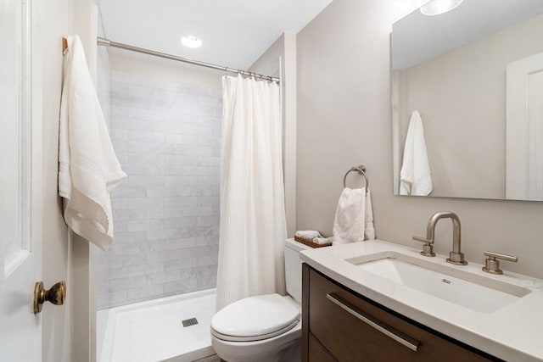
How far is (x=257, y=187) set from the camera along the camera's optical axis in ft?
5.91

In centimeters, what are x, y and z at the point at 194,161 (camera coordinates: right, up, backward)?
(-80, 20, -256)

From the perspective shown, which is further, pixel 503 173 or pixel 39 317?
pixel 503 173

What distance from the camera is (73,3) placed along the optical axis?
48.8 inches

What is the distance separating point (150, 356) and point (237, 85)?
6.41 feet

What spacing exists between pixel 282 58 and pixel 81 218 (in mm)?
1713

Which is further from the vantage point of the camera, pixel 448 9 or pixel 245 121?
pixel 245 121

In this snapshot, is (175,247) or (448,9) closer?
(448,9)

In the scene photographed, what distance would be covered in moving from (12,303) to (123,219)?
6.64 ft

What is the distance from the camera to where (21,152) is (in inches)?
20.2

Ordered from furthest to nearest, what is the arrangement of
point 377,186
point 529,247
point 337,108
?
point 337,108 → point 377,186 → point 529,247

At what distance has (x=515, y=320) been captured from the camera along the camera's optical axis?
0.51 metres

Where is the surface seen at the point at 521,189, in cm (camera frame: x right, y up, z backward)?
(82, -3, -80)

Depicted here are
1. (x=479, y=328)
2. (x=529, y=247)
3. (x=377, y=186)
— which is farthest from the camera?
(x=377, y=186)

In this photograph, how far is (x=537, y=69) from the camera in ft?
2.56

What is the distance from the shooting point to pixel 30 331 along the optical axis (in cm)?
49

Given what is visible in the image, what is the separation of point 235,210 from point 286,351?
89 cm

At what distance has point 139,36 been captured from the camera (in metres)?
2.03

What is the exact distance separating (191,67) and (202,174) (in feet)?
3.64

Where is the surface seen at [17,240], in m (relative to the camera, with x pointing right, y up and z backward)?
(-0.51, -0.12, -0.49)

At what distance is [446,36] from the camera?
1025 millimetres

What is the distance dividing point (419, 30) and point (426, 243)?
3.12 ft

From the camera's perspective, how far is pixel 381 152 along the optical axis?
1271mm
